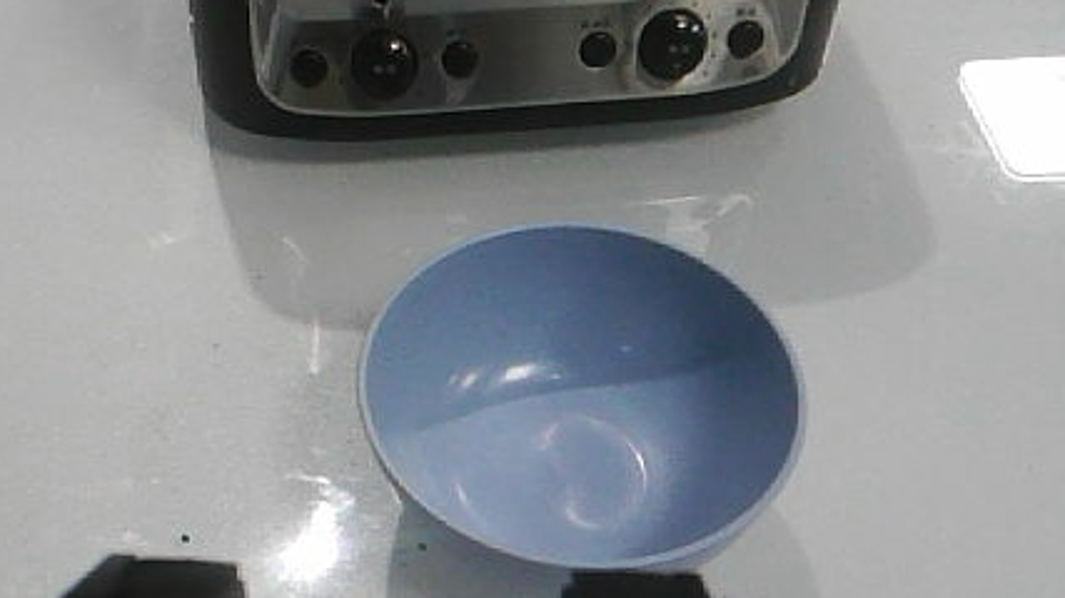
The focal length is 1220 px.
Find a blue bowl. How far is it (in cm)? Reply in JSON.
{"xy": [582, 397], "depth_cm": 42.9}
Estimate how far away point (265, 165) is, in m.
0.519
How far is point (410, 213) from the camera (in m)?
0.500
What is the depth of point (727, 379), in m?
0.401
